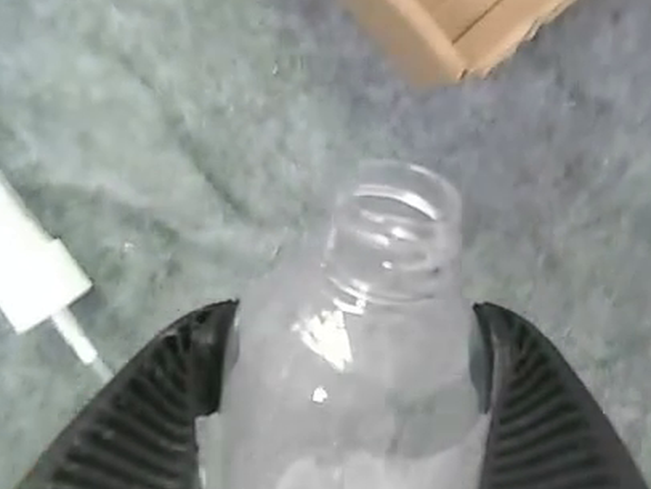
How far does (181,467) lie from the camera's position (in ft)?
0.310

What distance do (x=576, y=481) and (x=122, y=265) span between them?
16.1 cm

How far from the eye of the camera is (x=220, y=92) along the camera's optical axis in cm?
21.6

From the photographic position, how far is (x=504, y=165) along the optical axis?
0.226m

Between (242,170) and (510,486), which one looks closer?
(510,486)

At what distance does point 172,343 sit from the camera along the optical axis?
11.9 cm

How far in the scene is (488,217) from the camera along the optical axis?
8.96 inches

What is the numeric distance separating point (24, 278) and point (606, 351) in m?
0.183

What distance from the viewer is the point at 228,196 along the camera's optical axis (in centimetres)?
22.0

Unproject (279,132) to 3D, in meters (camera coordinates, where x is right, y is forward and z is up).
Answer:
(-0.014, 0.219, 0.034)

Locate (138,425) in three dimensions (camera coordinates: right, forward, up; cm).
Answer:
(-2.5, 10.0, -2.4)

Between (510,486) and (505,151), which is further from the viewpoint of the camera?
(505,151)

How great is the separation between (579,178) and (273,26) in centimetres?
10.8

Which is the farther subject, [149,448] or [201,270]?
[201,270]

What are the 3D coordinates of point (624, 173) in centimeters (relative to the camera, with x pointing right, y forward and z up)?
(9.8, 23.0, 2.3)

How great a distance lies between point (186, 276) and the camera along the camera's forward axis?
222 mm

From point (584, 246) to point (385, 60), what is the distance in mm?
88

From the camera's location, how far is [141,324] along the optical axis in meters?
0.223

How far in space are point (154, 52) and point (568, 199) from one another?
13.6 cm

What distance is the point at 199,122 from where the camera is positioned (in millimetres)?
217

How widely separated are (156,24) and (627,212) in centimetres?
15.9
